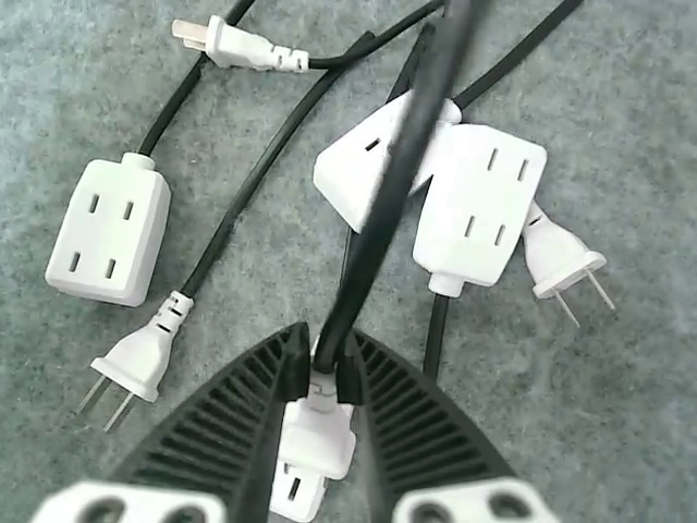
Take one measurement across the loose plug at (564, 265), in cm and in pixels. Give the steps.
Real span ≈ 2.3 cm
Edges: (540, 297), (583, 242)
Span in the image = √((583 − 540)² + (297 − 242)²) = 70 px
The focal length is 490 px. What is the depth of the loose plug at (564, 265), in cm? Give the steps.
Distance = focal length × real span ÷ span in the image = 490 × 2.3 ÷ 70 = 16.1 cm
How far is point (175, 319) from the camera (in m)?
0.18
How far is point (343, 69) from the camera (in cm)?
20.1
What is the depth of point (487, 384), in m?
0.17
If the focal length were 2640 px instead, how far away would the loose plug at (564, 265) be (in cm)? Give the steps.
Distance = focal length × real span ÷ span in the image = 2640 × 2.3 ÷ 70 = 86.7 cm
